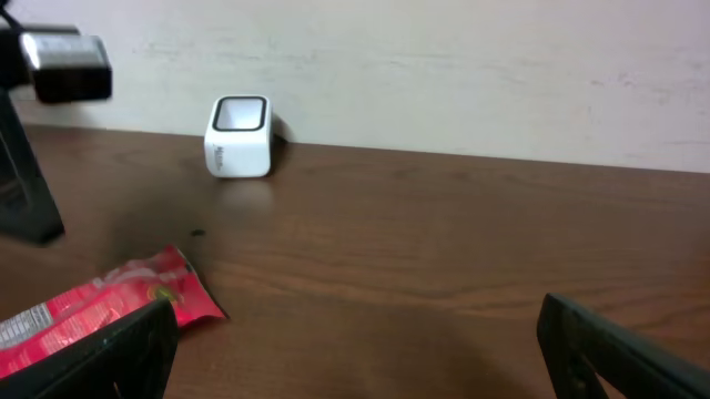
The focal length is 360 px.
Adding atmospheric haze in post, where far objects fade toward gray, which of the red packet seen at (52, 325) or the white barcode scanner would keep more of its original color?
the red packet
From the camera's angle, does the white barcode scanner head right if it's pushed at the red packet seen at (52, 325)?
no
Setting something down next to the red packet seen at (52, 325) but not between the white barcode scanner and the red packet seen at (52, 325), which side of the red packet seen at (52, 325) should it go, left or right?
left
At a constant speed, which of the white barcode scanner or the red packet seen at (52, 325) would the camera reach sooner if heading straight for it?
the red packet
